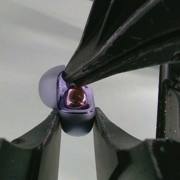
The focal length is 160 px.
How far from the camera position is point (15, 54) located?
0.476 meters

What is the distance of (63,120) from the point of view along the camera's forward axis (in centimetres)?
11.5

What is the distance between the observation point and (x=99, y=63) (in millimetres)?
102

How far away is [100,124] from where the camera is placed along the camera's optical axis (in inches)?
3.84

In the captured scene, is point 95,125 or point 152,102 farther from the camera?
point 152,102

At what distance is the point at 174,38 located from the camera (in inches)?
3.11

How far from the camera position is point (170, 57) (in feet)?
0.288

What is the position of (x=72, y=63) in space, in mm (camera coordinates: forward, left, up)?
(120, 13, 19)

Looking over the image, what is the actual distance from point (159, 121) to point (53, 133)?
1.458 ft

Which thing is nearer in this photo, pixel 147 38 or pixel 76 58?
pixel 147 38

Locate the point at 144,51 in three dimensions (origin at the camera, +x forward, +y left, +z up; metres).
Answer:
(0.089, -0.029, 0.021)

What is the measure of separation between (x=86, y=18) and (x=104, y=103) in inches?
15.46

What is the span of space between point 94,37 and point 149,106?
420mm

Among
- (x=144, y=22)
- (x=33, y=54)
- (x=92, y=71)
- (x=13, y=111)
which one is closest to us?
(x=144, y=22)

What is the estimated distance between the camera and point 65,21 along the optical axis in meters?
0.618

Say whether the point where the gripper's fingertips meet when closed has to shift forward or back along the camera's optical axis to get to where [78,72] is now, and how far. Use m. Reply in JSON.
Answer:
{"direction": "back", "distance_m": 0.037}

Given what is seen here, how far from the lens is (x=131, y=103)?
47.8 centimetres

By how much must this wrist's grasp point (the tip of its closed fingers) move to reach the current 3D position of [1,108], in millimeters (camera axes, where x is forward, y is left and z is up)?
(228, 206, -27)

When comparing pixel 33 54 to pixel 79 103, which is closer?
pixel 79 103

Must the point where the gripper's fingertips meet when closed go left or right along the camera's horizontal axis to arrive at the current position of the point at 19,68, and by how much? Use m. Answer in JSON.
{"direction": "left", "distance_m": 0.192}

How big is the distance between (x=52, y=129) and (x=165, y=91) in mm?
513

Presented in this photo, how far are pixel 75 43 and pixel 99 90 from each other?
0.203 meters

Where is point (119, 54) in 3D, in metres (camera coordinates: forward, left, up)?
(0.095, -0.017, 0.021)

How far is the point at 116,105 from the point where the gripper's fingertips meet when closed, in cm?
32.5

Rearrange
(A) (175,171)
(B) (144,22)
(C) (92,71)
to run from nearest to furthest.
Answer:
(A) (175,171)
(B) (144,22)
(C) (92,71)

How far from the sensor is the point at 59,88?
120 mm

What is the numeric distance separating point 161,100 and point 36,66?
1.300ft
